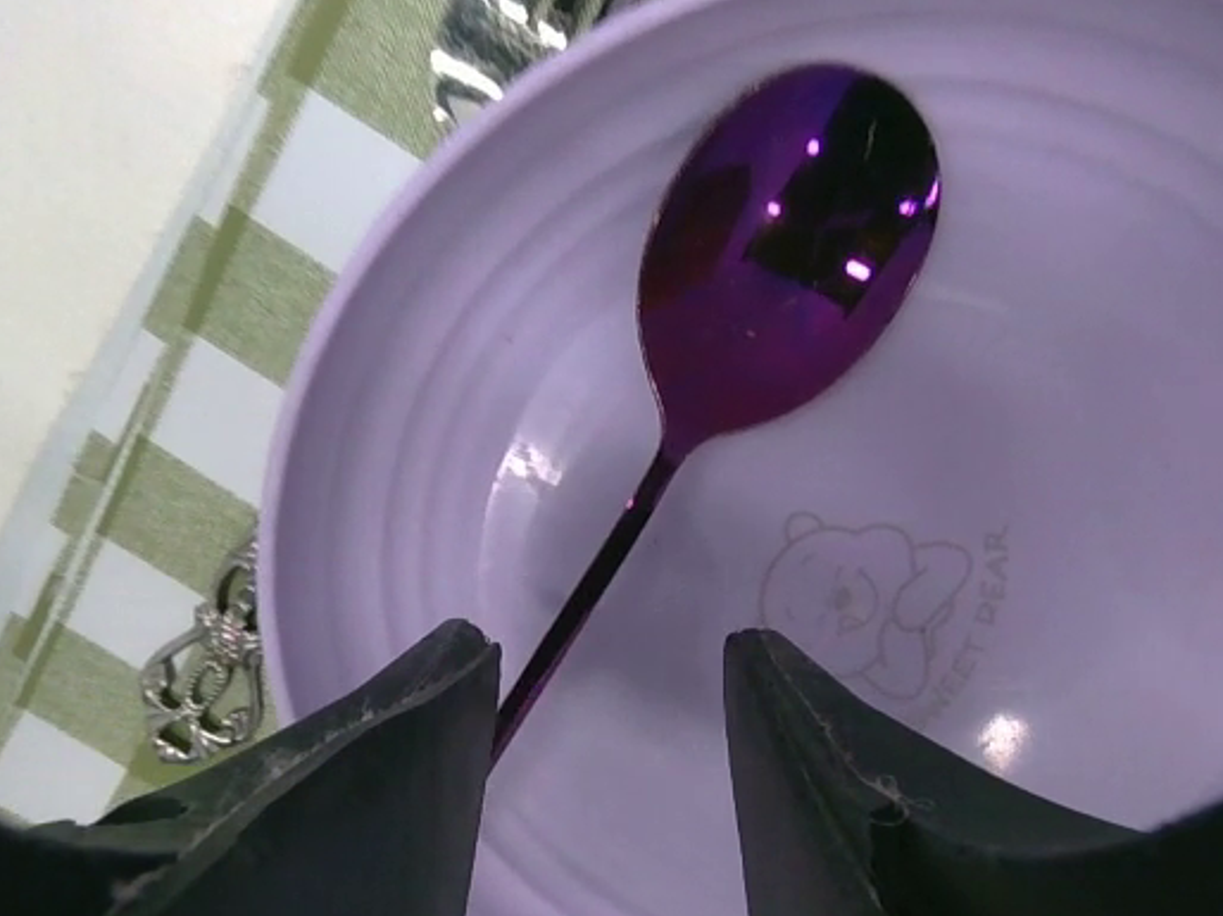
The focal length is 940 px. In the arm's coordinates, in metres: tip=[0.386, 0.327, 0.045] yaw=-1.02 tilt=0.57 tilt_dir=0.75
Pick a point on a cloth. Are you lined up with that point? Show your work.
Cloth: at (224, 300)
Where the gripper would land: (624, 596)
Gap right in the picture ≈ -0.073 m
Gap up in the picture ≈ 0.052 m
Picture right, in the arm's axes = (cos(yaw), sin(yaw)) = (cos(-1.02), sin(-1.02)) = (0.523, -0.852)
Picture up, in the arm's axes = (-sin(yaw), cos(yaw)) = (0.852, 0.523)
Move = gap right × picture right + gap up × picture up = -0.073 × (0.523, -0.852) + 0.052 × (0.852, 0.523) = (0.006, 0.089) m
Target = tip + move = (0.386, 0.327) + (0.006, 0.089) = (0.392, 0.416) m
Length of the move = √(0.006² + 0.089²) = 0.089 m
Lined up (within 0.02 m)? 0.089 ≥ 0.02, so no
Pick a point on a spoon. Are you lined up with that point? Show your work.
Spoon: at (784, 253)
Where the gripper would land: (624, 596)
Gap right in the picture ≈ 0.025 m
Gap up in the picture ≈ 0.061 m
Picture right, in the arm's axes = (cos(yaw), sin(yaw)) = (cos(-1.02), sin(-1.02)) = (0.523, -0.852)
Picture up, in the arm's axes = (-sin(yaw), cos(yaw)) = (0.852, 0.523)
Move = gap right × picture right + gap up × picture up = 0.025 × (0.523, -0.852) + 0.061 × (0.852, 0.523) = (0.065, 0.011) m
Target = tip + move = (0.386, 0.327) + (0.065, 0.011) = (0.451, 0.338) m
Length of the move = √(0.065² + 0.011²) = 0.066 m
Lined up (within 0.02 m)? 0.066 ≥ 0.02, so no
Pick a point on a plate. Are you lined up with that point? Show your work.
Plate: at (1152, 491)
Where the gripper would land: (624, 596)
Gap right in the picture ≈ 0.087 m
Gap up in the picture ≈ 0.024 m
Picture right, in the arm's axes = (cos(yaw), sin(yaw)) = (cos(-1.02), sin(-1.02)) = (0.523, -0.852)
Picture up, in the arm's axes = (-sin(yaw), cos(yaw)) = (0.852, 0.523)
Move = gap right × picture right + gap up × picture up = 0.087 × (0.523, -0.852) + 0.024 × (0.852, 0.523) = (0.066, -0.062) m
Target = tip + move = (0.386, 0.327) + (0.066, -0.062) = (0.452, 0.265) m
Length of the move = √(0.066² + (-0.062)²) = 0.091 m
Lined up (within 0.02 m)? 0.091 ≥ 0.02, so no
